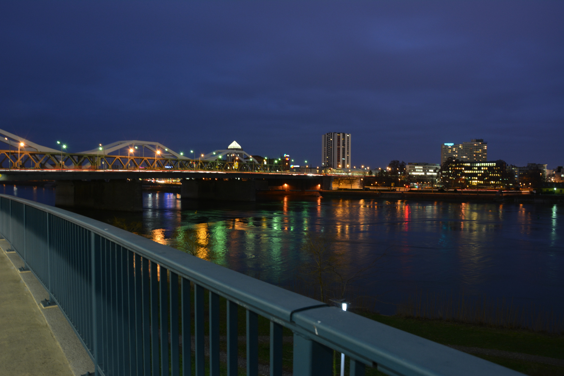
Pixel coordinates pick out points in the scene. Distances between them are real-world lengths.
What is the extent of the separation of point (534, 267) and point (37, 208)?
90.5 ft

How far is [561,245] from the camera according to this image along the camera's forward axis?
111 ft

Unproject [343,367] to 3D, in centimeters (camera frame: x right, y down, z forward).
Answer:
(88, 256, 562)

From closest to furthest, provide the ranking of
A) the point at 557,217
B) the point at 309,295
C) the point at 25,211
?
the point at 25,211 < the point at 309,295 < the point at 557,217

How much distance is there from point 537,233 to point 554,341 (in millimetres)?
34718

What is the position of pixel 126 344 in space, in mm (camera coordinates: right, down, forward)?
(-1328, 1340, 3367)

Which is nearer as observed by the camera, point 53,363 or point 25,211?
point 53,363

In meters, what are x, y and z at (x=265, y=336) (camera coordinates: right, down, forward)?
(-0.45, 4.05, 10.73)

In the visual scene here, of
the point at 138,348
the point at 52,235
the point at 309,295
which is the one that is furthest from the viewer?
the point at 309,295

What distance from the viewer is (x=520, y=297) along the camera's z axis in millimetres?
18266

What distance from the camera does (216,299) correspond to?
6.95 feet

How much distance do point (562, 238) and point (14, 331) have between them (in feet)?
148

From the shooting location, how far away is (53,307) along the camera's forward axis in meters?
6.02

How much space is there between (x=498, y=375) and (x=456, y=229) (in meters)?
46.6

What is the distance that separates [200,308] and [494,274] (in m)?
24.6

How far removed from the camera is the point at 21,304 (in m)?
6.21

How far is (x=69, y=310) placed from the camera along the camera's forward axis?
5312 mm

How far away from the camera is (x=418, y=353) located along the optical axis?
49.7 inches

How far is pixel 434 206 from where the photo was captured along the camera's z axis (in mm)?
78062

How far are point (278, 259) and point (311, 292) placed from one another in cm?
930

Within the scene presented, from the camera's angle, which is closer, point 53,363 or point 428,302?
point 53,363

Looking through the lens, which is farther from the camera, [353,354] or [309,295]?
[309,295]

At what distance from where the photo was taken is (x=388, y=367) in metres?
1.26
